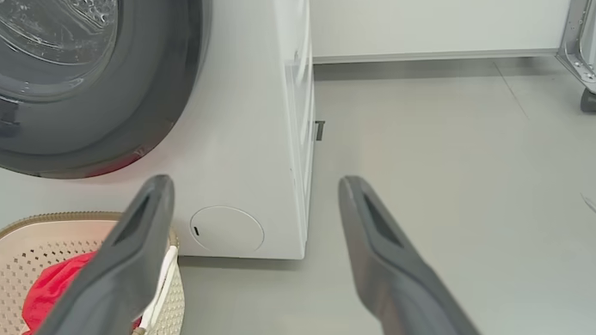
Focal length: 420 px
Is pixel (47,180) nearer to the point the photo was taken from than pixel (206,83)? No
Which of the two, pixel (28,137) or pixel (254,228), is further from the camera? Use a full sentence. Comparing how far pixel (28,137) and pixel (254,228) are from the camera, the farther is pixel (254,228).
Please tell me the depth of pixel (104,137) as seen from the camera. Use a full sentence. The estimated depth of pixel (104,137) from the camera is 46.0 centimeters.
Distance of pixel (230,115) from the lens? Use a full sentence. Pixel (230,115) lies at roughly 48.5 centimeters from the camera.
I want to know how far pixel (218,34) is from the camera. Use a full sentence. The distance from the camera to pixel (218,34) comes out to 42.8 centimeters.
Calculate the distance from pixel (104,137) to pixel (218,34). Use a full sentence. The real-world distance between pixel (104,137) and pixel (218,34) is approximately 17.4 centimeters.
